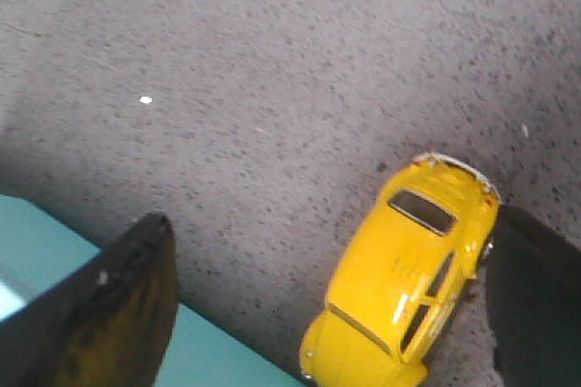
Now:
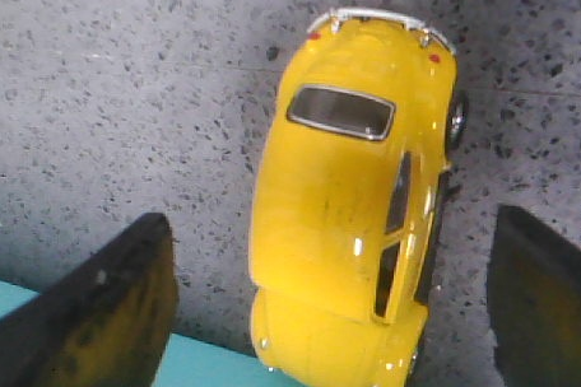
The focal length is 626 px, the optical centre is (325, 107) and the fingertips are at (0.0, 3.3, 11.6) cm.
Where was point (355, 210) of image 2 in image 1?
[412, 270]
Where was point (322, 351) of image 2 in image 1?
[352, 367]
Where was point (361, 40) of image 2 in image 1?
[446, 175]
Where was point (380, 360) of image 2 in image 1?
out of view
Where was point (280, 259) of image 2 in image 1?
[352, 288]
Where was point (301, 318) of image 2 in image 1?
[346, 338]
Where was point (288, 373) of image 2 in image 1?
[318, 381]
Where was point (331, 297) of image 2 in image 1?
[376, 325]
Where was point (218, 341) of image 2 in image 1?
[264, 355]
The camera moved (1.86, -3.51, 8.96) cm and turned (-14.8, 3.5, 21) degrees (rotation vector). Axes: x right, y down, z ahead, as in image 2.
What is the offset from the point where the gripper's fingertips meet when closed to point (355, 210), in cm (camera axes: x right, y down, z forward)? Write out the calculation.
Same point in image 1: (412, 270)
Lens distortion: small
With the camera's turn undone = (412, 270) rotated by (14.8, -3.5, -21) degrees = (394, 74)
Disparity in y = 74 − 210 = -136 px
Pixels from centre = 74 − 107 = -33 px
Depth = (focal length × move down − pixels from centre × move ahead) ÷ disparity = (626 × (-3.51) − (-33) × 8.96) ÷ (-136) = (-2197.26 − (-295.68)) ÷ (-136) = -1901.58 ÷ (-136) = 14.0 cm
Right of the camera = (x − centre x) × depth ÷ focal length = (355 − 325) × 14.0 ÷ 626 = 0.7 cm
Down from the camera = (y − centre y) × depth ÷ focal length = (210 − 107) × 14.0 ÷ 626 = 2.3 cm
Offset = (right, down, depth) − fingertips = (0.7, 2.3, 14.0) − (0.0, 3.3, 11.6) = (0.7, -1.0, 2.4) cm
If I closed now, would that point be between the fingertips? no
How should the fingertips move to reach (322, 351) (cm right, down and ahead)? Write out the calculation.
Same point in image 1: (352, 367)
Lens distortion: small
With the camera's turn undone = (352, 367) rotated by (14.8, -3.5, -21) degrees = (371, 177)
Disparity in y = 177 − 351 = -174 px
Pixels from centre = 177 − 107 = 70 px
Depth = (focal length × move down − pixels from centre × move ahead) ÷ disparity = (626 × (-3.51) − 70 × 8.96) ÷ (-174) = (-2197.26 − 627.2) ÷ (-174) = -2824.46 ÷ (-174) = 16.2 cm
Right of the camera = (x − centre x) × depth ÷ focal length = (322 − 325) × 16.2 ÷ 626 = -0.1 cm
Down from the camera = (y − centre y) × depth ÷ focal length = (351 − 107) × 16.2 ÷ 626 = 6.3 cm
Offset = (right, down, depth) − fingertips = (-0.1, 6.3, 16.2) − (0.0, 3.3, 11.6) = (-0.1, 3.0, 4.6) cm
If I closed now, would that point be between the fingertips? no
